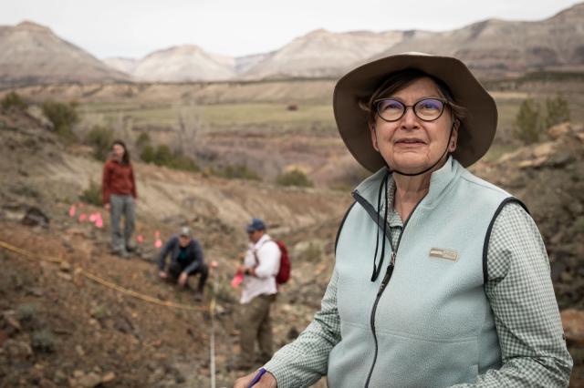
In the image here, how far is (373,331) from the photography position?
164 centimetres

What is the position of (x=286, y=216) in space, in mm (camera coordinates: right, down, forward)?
(-237, 895, 20797)

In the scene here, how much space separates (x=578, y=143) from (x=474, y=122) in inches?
441

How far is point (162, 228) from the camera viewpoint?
557 inches

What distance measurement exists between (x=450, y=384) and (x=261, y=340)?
534 centimetres

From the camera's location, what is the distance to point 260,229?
6.07 m

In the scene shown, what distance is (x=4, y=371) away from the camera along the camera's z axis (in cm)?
541

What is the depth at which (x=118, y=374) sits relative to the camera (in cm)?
618

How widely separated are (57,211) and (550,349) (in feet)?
39.1

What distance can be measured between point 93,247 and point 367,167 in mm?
8255

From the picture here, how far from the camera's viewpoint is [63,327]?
6.59 meters

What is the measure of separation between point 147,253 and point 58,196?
224 inches

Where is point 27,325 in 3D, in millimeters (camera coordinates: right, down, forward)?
(-3190, 1592, 6273)

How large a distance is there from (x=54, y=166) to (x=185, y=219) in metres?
5.23

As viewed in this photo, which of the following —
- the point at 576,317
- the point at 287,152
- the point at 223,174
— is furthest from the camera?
the point at 287,152

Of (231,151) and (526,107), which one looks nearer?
(526,107)

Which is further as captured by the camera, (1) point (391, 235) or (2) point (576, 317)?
(2) point (576, 317)

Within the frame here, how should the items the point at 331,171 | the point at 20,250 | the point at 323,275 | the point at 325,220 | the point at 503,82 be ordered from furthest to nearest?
1. the point at 503,82
2. the point at 331,171
3. the point at 325,220
4. the point at 323,275
5. the point at 20,250

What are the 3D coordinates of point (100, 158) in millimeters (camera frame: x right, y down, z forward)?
(-8349, -1574, 22688)

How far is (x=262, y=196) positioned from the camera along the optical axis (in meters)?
21.7

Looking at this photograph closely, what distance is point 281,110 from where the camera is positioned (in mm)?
79250

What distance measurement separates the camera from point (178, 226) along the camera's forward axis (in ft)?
51.7
